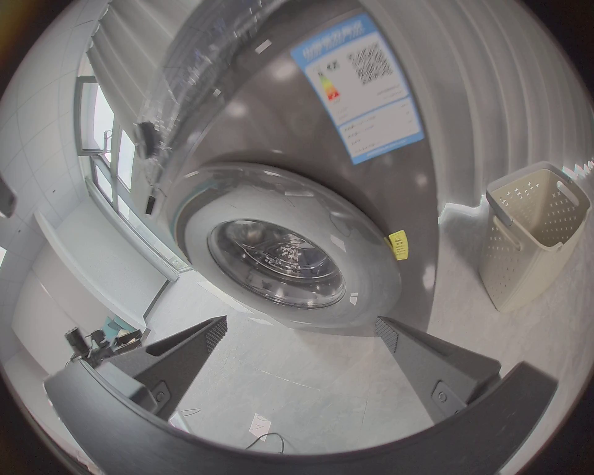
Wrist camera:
Between the surface at x=279, y=124 and the surface at x=308, y=278, the one that comes first in depth is the surface at x=279, y=124.
Of the surface at x=220, y=243 and the surface at x=387, y=217, the one in front from the camera's view is the surface at x=387, y=217.
Straight-line distance, the surface at x=410, y=278 to the surface at x=340, y=160: 215mm.
The surface at x=410, y=278 appears at a camera distance of 221mm.
Weighing the surface at x=340, y=160 against the surface at x=336, y=95 for camera distance, the nearer is the surface at x=336, y=95.
Between the surface at x=387, y=217 and the surface at x=279, y=124, the distance is 146mm.
The Euclidean distance from the surface at x=336, y=95 to the surface at x=220, y=243 measures 350mm.
